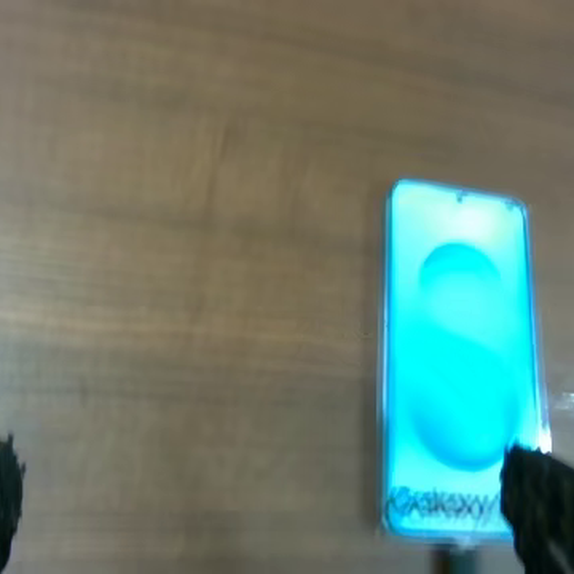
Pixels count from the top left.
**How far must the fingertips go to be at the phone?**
Approx. 131 mm

